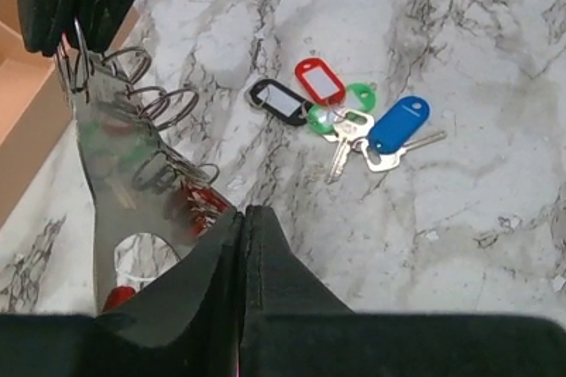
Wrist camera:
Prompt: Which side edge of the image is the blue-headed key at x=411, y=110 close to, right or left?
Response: right

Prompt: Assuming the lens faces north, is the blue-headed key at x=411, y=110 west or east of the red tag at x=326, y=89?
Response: east

